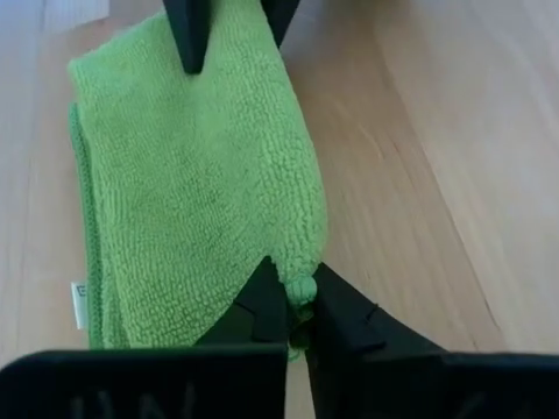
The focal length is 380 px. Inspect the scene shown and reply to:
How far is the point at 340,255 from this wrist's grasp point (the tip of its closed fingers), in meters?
0.045

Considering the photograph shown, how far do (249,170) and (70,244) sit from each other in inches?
4.09

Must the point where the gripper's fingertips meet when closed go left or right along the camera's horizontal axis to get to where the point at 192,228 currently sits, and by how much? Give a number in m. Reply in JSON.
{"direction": "left", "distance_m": 0.038}

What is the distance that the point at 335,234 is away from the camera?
155mm

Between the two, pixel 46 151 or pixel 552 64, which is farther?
pixel 46 151

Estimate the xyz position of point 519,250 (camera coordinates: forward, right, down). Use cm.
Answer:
(14.2, 8.9, 1.5)

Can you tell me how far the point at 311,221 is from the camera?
0.104 m

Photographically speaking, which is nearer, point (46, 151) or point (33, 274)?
point (33, 274)

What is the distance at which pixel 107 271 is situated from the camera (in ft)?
0.507

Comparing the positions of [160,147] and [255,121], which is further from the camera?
[160,147]

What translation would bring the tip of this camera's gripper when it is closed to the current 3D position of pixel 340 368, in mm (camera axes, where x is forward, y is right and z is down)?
(-43, 5, 8)

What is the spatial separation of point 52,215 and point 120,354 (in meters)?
0.175

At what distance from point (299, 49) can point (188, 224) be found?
11.3 cm

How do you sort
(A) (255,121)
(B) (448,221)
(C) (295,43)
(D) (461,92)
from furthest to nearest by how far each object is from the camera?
(C) (295,43)
(D) (461,92)
(B) (448,221)
(A) (255,121)

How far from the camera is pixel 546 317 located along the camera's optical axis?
5.18 inches

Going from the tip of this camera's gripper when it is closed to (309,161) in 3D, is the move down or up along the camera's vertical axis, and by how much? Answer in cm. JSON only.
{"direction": "up", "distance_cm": 3.5}

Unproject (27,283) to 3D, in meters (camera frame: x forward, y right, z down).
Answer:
(0.167, -0.116, 0.034)

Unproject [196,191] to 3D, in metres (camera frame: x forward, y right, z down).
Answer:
(0.144, -0.032, -0.007)

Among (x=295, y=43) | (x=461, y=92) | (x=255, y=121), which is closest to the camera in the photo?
(x=255, y=121)

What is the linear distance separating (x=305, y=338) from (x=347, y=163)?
0.309 ft

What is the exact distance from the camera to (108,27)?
227mm

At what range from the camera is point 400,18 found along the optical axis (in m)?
0.194

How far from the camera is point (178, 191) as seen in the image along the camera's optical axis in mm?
149

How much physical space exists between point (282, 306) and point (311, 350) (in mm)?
20

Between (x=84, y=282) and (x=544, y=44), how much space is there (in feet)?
0.764

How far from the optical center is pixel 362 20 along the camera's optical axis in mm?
198

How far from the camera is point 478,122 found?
0.540 ft
